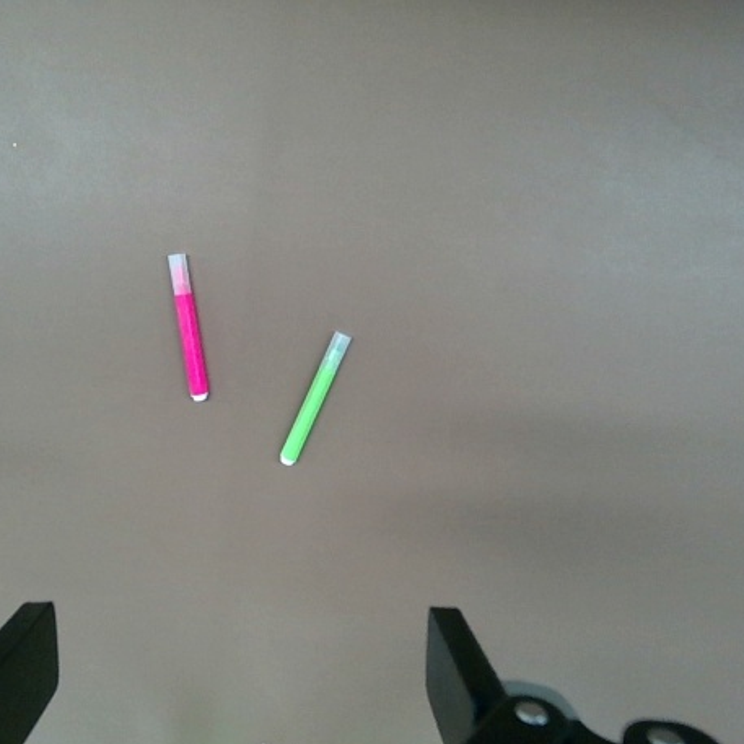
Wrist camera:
Shifting the magenta-pink pen at pixel (179, 261) which way, right or left in the camera view, would widen the horizontal gap between it and the green pen at pixel (328, 370)? -> left
In the camera image, which side of the green pen at pixel (328, 370), right or left, is the one farther from the gripper? -> right
